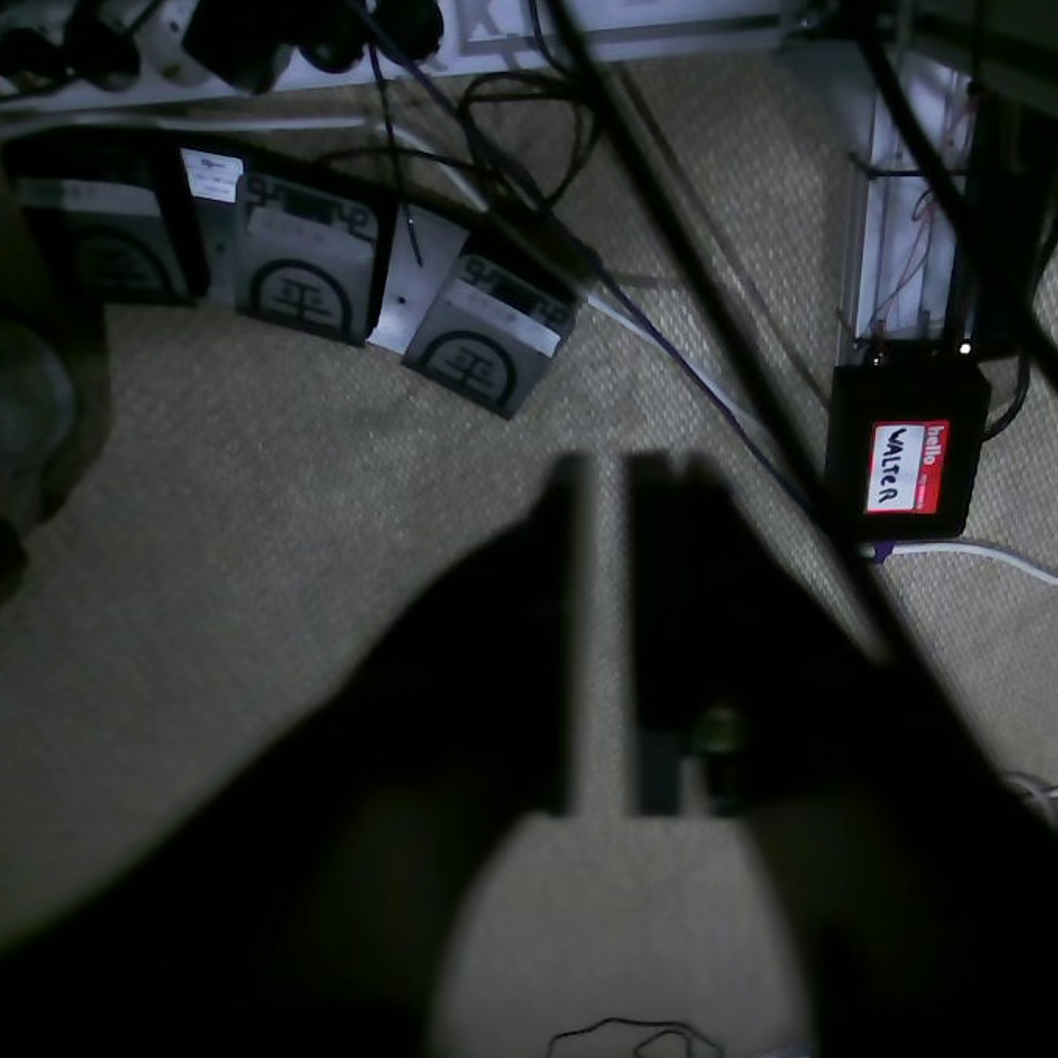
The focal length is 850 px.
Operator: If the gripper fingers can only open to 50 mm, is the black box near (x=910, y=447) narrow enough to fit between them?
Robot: Nope
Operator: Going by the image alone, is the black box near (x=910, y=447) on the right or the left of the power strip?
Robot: Right
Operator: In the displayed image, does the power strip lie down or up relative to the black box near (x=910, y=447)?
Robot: Up
